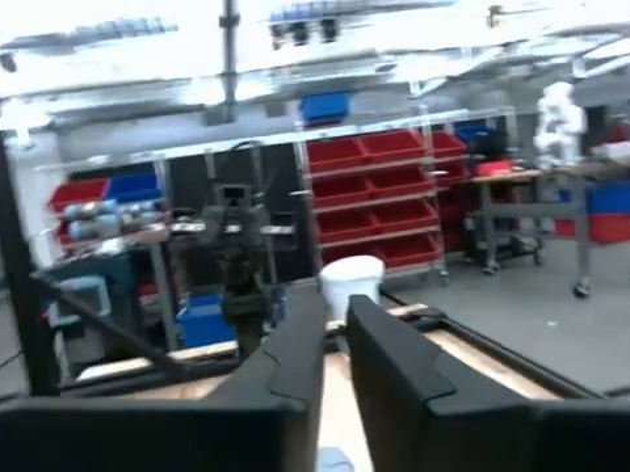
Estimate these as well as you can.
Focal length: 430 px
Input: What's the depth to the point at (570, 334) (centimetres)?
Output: 253.7 centimetres
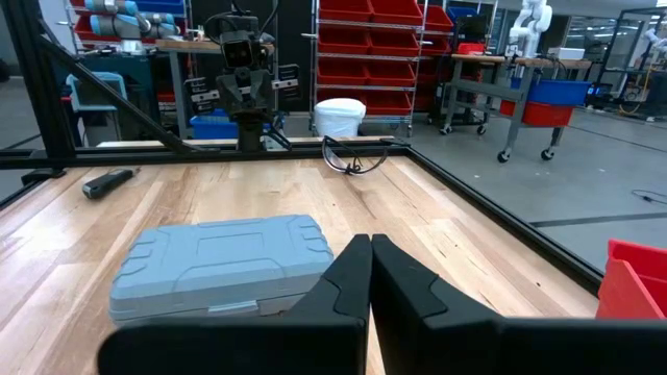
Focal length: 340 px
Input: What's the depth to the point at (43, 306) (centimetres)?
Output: 32.0 centimetres
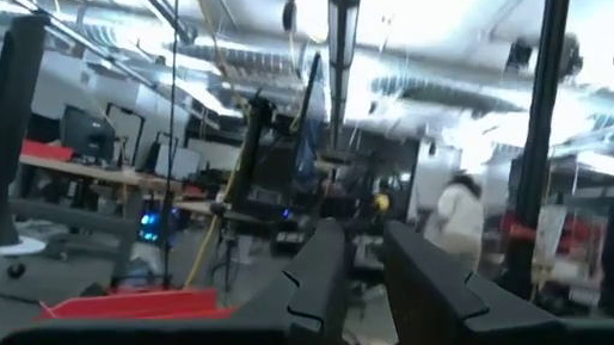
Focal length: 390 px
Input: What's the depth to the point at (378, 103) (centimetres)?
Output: 497.6 centimetres
